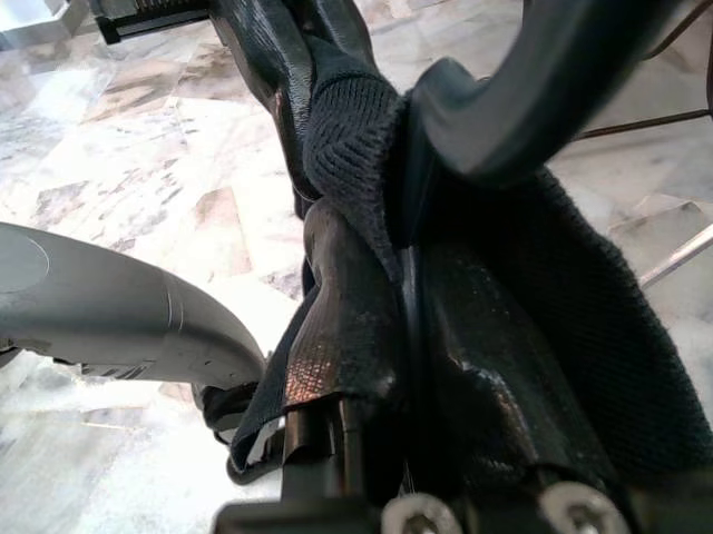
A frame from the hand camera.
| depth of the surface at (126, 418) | 33.4in. |
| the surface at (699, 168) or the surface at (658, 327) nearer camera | The surface at (658, 327). |
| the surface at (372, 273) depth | 2.6in. |
